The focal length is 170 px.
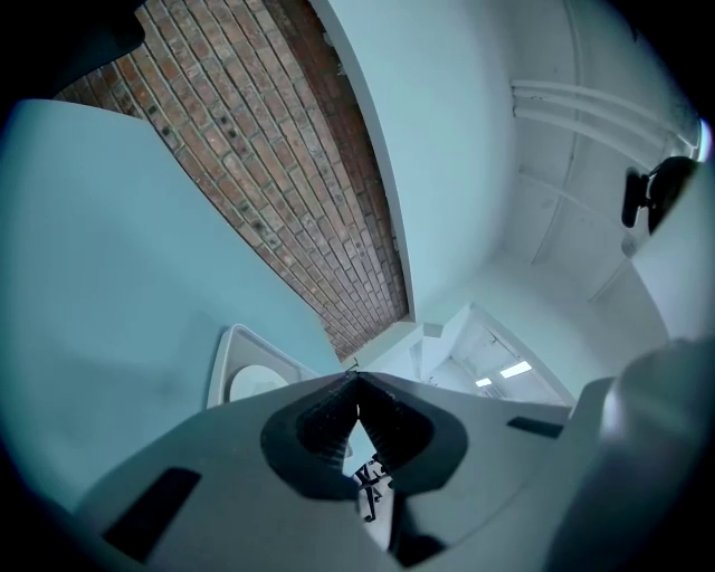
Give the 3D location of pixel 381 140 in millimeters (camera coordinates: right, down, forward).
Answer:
(95, -593, 553)

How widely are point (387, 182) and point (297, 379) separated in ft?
2.81

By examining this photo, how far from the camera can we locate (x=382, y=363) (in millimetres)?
1867

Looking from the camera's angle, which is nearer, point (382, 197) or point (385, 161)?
point (385, 161)

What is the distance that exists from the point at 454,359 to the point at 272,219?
24.224ft

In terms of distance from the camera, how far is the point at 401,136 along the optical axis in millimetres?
558

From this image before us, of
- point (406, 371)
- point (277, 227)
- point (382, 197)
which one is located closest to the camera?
point (277, 227)

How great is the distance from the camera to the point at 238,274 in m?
0.45

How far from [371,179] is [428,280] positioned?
3.086 feet

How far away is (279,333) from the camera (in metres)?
0.47

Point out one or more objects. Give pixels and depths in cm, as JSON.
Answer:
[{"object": "brick wall", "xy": [291, 190], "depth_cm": 62.4}]

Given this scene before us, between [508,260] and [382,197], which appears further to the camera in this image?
[508,260]

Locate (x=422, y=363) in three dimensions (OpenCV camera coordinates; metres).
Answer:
(1.524, 1.820, 3.628)

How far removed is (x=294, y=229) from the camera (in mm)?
734

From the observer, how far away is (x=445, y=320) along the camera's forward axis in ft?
5.54

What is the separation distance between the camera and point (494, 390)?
402.6 cm

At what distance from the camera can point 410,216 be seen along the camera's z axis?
2.781 feet

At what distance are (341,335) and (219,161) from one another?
1.41 m
